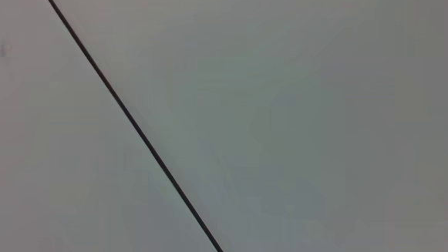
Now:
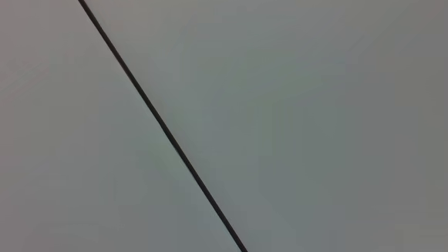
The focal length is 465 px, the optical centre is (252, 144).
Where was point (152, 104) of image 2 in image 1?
[143, 132]
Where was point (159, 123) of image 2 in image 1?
[149, 149]
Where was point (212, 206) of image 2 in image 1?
[196, 220]
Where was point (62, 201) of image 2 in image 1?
[64, 218]
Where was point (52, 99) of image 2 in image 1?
[55, 129]
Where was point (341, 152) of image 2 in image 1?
[307, 170]
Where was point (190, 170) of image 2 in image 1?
[177, 189]
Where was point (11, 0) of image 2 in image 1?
[18, 44]
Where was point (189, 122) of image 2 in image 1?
[175, 147]
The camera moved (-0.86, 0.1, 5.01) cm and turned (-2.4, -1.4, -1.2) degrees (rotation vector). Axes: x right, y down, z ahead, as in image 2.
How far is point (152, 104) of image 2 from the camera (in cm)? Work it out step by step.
In image 1: (143, 132)
Lens distortion: small
With the camera's turn undone = (143, 132) rotated by (2.4, 1.4, 1.2) degrees = (155, 110)
Shift in y = 110 - 104 = 6 px, too small to triangulate
Estimated depth ~ 31.8 cm
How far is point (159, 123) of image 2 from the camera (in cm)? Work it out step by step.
In image 1: (149, 149)
Lens distortion: small
With the camera's turn undone = (149, 149) rotated by (2.4, 1.4, 1.2) degrees = (161, 128)
Shift in y = 128 - 123 = 5 px, too small to triangulate
Estimated depth ~ 31.7 cm
